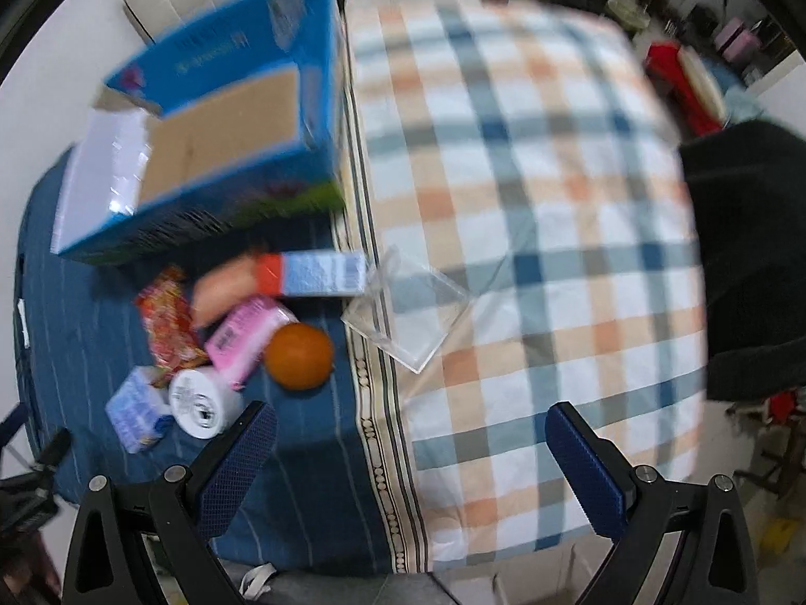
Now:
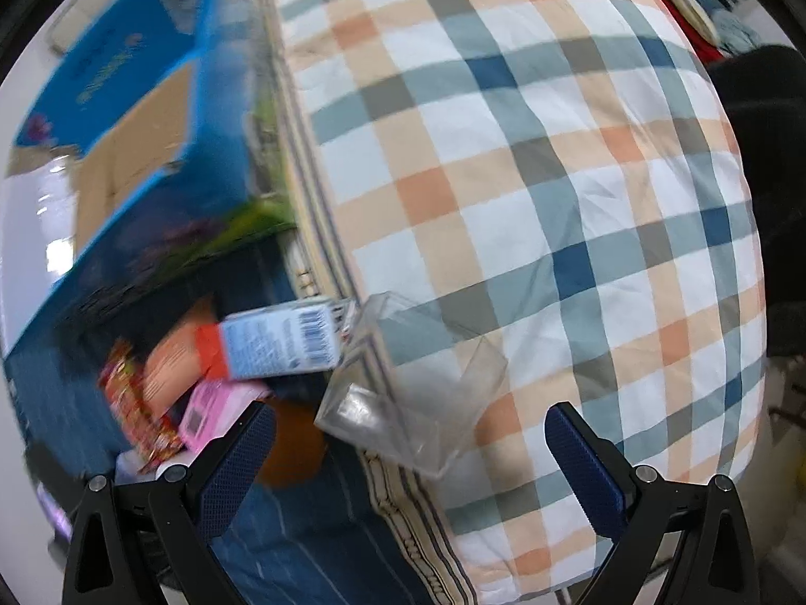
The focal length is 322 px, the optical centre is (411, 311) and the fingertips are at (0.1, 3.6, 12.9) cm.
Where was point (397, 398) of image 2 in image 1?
[392, 336]
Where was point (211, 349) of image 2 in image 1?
[268, 272]
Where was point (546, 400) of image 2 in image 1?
[500, 358]
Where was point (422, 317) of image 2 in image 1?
[419, 281]
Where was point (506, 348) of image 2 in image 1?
[473, 313]
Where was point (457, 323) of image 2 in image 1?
[441, 289]
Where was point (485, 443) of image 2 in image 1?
[450, 385]
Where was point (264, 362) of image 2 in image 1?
[312, 284]
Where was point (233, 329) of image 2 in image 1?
[293, 259]
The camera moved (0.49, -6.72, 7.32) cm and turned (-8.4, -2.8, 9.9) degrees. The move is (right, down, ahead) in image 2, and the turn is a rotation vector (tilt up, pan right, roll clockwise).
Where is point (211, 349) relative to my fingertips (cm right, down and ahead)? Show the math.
Match in image 1: (268, 272)
Lens distortion: too large to triangulate
Estimated depth ≈ 16.7 cm
Right of the camera ≈ -12.2 cm
Down from the camera ≈ 2.4 cm
From the fingertips = (right, down, depth) - fingertips = (-12.2, 2.4, 16.7) - (0.1, 3.6, 12.9) = (-12.3, -1.2, 3.8) cm
Would the fingertips close on that exact spot? no
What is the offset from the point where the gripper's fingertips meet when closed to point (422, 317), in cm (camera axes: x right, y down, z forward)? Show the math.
Match in image 1: (419, 281)
Lens distortion: small
Corrected for the turn = (419, 281) rotated by (8.4, 2.8, -9.9) degrees = (426, 230)
Parallax in y = 230 - 317 = -87 px
Pixels from centre = 230 - 311 = -81 px
Depth = (focal length * move down - pixels from centre * move ahead) / parallax = (322 * (-6.72) - (-81) * 7.32) / (-87) = (-2163.84 - (-592.92)) / (-87) = -1570.92 / (-87) = 18.1 cm
Right of the camera = (x - centre x) * depth / focal length = (422 - 411) * 18.1 / 322 = 0.6 cm
Down from the camera = (y - centre y) * depth / focal length = (317 - 311) * 18.1 / 322 = 0.3 cm
From the fingertips = (right, down, depth) - fingertips = (0.6, 0.3, 18.1) - (0.1, 3.6, 12.9) = (0.5, -3.3, 5.2) cm
Would the fingertips close on that exact spot? no
